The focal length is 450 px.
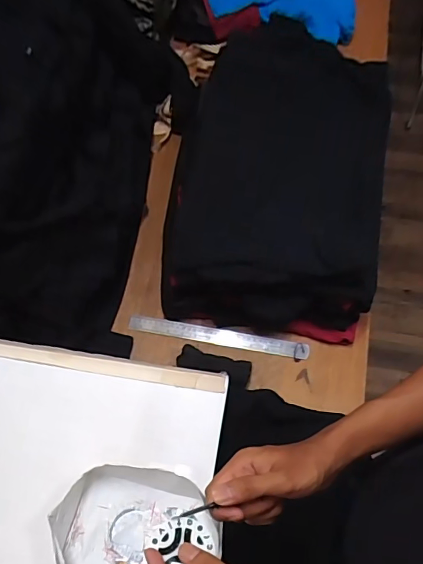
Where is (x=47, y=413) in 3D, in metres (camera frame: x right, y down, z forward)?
(-0.216, 0.177, 0.569)

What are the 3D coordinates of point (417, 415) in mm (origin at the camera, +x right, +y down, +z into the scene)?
(201, 130, 408)

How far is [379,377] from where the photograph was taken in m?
1.581

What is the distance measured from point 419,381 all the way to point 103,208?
591 mm

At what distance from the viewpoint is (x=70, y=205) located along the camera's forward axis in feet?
2.467

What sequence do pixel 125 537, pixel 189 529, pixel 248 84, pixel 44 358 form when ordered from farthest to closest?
pixel 248 84 → pixel 44 358 → pixel 125 537 → pixel 189 529

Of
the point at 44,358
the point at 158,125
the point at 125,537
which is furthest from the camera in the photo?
the point at 158,125

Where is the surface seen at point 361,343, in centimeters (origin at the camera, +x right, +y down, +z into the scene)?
(27.0, 11.8, 79.7)

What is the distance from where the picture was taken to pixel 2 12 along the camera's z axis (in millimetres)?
764

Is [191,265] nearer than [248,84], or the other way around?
[191,265]

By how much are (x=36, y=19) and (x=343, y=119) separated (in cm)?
50.7

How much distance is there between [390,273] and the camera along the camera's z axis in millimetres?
1796

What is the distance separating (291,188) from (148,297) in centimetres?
31.6

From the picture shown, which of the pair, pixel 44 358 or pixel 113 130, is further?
pixel 113 130

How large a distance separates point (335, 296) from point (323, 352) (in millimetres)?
107

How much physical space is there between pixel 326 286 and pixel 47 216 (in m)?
0.430

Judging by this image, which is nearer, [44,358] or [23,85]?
[44,358]

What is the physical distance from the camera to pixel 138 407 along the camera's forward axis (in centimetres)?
57.5

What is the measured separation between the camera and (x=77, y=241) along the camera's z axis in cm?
75.6

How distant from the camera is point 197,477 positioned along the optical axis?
0.515 m

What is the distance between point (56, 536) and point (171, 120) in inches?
34.11

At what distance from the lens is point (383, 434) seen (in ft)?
1.323

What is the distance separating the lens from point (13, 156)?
0.694 m
